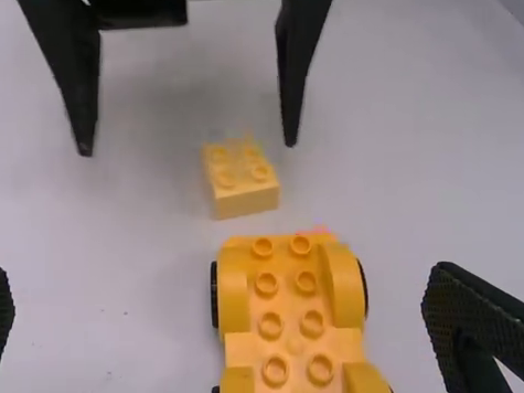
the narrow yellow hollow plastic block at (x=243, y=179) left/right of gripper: right
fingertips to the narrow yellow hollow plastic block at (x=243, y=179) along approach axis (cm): 11.5
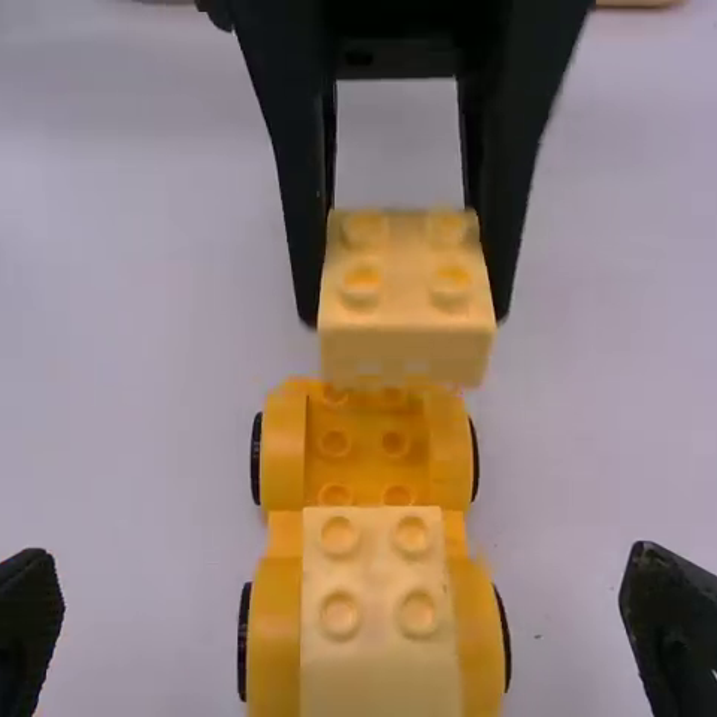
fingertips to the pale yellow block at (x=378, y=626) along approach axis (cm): 1.3
